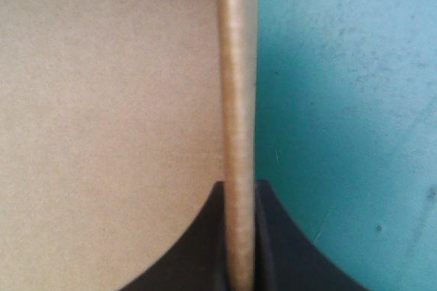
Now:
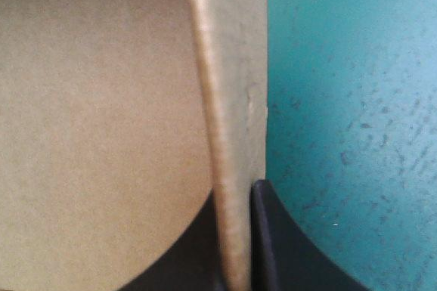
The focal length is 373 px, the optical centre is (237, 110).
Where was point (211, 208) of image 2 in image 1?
on the gripper
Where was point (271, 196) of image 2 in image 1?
on the gripper
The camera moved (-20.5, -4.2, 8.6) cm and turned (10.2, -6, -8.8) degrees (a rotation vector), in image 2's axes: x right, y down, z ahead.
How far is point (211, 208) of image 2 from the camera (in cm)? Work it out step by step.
Same point in image 1: it moves with the camera, so can't triangulate
Estimated depth ≈ 9.7 cm
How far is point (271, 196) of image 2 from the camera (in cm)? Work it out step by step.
Same point in image 1: it moves with the camera, so can't triangulate
Estimated depth ≈ 10.5 cm
